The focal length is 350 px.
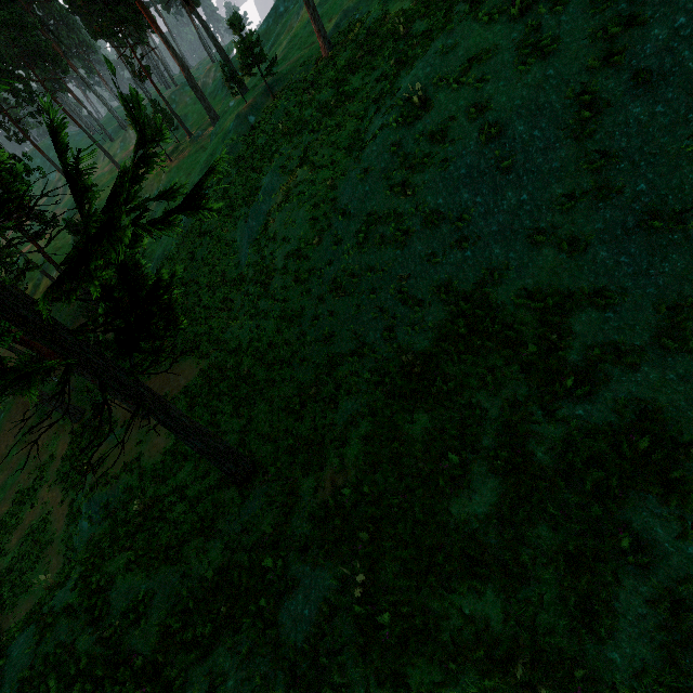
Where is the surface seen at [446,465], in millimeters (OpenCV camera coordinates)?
(2273, 2691, 7863)

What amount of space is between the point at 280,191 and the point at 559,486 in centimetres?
2101

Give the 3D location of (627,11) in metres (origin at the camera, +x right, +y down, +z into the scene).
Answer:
(7.03, -8.39, 8.67)

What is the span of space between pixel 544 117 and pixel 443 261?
454 centimetres

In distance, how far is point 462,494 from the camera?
749 cm

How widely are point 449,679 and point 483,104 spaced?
13901 millimetres

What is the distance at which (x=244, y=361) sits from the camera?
18438mm

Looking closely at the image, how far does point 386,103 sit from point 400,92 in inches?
56.8

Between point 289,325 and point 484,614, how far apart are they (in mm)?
13139

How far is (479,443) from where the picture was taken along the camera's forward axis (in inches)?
317

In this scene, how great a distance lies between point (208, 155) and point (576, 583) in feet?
141

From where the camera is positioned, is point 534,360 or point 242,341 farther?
point 242,341

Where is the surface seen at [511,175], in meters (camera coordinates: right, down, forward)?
(4.77, -4.93, 10.01)

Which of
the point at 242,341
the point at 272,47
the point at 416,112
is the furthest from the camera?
the point at 272,47

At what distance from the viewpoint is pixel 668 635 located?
4.93 metres

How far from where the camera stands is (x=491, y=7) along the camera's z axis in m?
11.3

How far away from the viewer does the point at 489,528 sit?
22.1ft

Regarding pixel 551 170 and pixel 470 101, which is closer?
pixel 551 170

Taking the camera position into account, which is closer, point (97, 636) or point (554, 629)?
point (554, 629)

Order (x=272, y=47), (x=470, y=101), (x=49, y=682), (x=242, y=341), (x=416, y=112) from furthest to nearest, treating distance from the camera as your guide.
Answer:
(x=272, y=47) → (x=242, y=341) → (x=416, y=112) → (x=470, y=101) → (x=49, y=682)

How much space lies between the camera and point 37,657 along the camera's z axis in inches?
366

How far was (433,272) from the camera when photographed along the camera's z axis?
1138 cm

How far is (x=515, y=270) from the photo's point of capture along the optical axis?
32.1 ft
